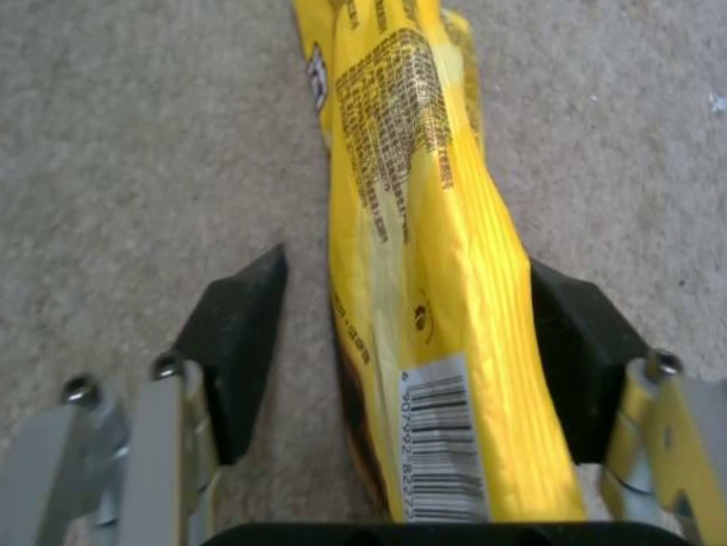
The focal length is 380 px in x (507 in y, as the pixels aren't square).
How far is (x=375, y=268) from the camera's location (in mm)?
111

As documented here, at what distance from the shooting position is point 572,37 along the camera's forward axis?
194 mm

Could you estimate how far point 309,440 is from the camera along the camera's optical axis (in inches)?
5.36

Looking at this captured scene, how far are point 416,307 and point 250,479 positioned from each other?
7.6 centimetres

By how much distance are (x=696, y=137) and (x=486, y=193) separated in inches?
7.78

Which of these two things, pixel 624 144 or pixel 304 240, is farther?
pixel 624 144

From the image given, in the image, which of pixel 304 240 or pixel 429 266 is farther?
pixel 304 240

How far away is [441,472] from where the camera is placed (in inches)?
3.73

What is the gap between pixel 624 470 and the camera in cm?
8.2

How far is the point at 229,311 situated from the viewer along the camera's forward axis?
95 millimetres

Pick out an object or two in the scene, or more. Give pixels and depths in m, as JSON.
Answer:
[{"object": "yellow wrapper", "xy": [426, 251], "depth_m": 0.098}]

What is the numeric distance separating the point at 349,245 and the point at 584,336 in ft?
0.215

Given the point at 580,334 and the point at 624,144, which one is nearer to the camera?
the point at 580,334

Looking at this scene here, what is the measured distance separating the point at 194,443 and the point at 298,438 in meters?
0.064

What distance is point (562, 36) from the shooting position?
192mm

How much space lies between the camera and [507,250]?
3.75 inches

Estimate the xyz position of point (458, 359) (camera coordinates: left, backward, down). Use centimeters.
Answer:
(-2.3, -9.2, 1.6)

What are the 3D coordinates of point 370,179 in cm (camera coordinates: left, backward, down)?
(-0.2, -11.2, -2.1)
